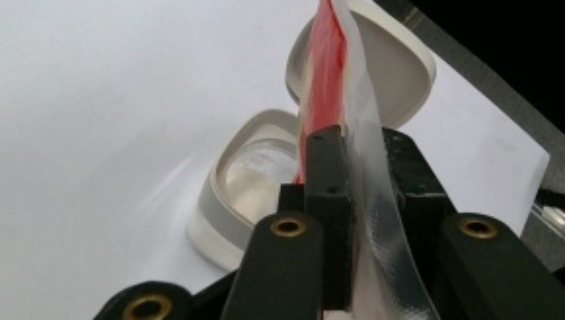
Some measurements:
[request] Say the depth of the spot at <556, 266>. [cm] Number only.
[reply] 124.2
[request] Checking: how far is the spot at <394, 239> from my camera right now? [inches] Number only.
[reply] 3.1
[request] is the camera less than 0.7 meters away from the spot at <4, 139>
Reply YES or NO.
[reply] YES
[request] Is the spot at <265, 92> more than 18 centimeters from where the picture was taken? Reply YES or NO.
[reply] YES
